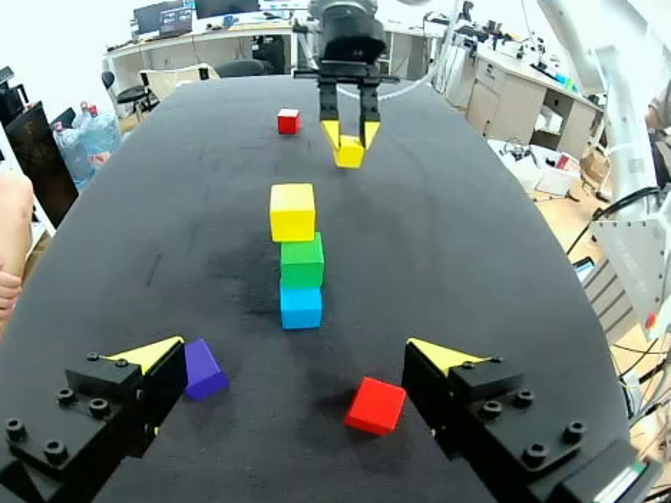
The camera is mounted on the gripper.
Rotate this image 180 degrees: would the green cube seen at (300, 258) then appear higher than the purple cube seen at (208, 380)?
A. yes
B. no
B
Would the red cube seen at (376, 406) have a smaller row number than the yellow cube seen at (290, 198) in an image array where row 0 is the top?
A. no
B. yes
A
Once the picture is rotated 180 degrees, which would have the larger top-origin y pixel value, the purple cube seen at (208, 380) or the yellow cube seen at (290, 198)?
A. the purple cube
B. the yellow cube
B
